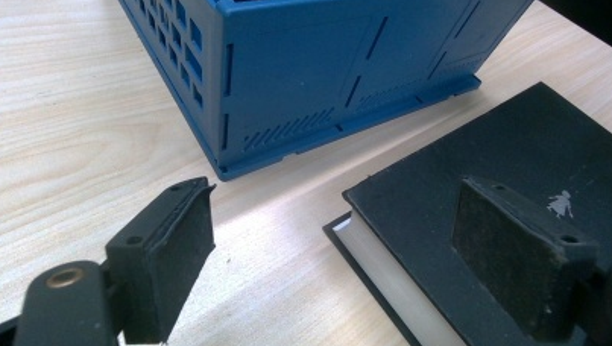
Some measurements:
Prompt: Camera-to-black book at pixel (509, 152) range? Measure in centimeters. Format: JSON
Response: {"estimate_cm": 19.4}

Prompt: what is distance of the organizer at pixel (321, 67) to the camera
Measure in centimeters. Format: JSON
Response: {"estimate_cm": 16.0}

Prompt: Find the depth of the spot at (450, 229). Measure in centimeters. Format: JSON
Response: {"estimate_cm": 15.1}

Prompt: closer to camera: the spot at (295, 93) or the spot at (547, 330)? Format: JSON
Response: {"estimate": "spot at (547, 330)"}

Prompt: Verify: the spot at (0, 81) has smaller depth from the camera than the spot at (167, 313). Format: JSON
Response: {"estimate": false}

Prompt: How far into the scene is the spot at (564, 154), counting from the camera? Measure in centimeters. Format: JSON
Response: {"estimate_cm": 20.6}

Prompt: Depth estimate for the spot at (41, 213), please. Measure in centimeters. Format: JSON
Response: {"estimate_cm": 14.8}

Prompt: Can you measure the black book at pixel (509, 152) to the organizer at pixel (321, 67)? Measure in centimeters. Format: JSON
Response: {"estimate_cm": 12.3}

